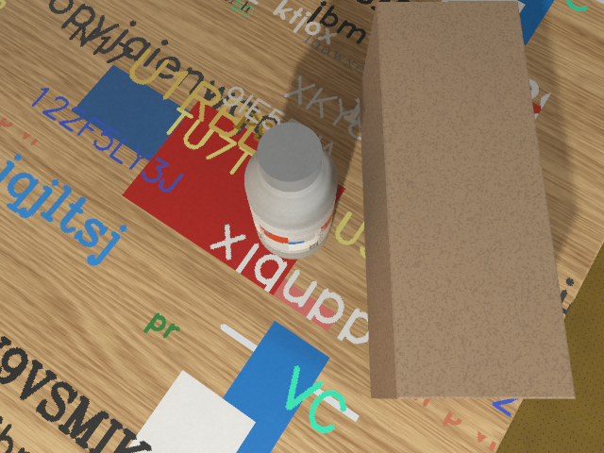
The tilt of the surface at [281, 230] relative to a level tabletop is 90 degrees.
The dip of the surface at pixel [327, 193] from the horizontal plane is 62 degrees.
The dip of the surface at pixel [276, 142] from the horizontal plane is 0 degrees.
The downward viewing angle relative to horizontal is 73 degrees.
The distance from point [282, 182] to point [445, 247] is 8 centimetres.
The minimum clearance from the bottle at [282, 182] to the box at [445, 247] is 2 centimetres.
